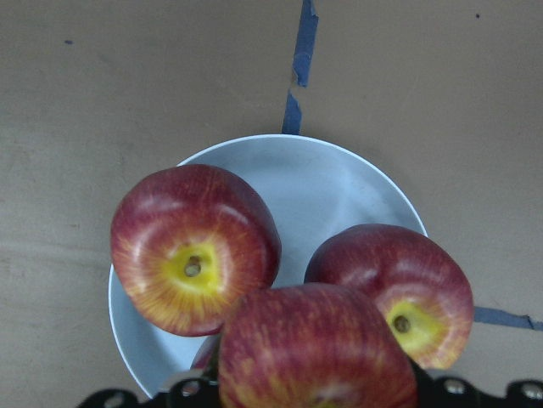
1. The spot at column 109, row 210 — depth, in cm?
22.4 cm
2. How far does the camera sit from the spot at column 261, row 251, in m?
0.165 m
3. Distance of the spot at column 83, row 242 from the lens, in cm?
22.6 cm
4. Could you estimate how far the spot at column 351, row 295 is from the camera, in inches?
5.1 in
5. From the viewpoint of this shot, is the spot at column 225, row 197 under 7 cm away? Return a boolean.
false
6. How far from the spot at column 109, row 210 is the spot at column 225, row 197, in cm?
9.5 cm
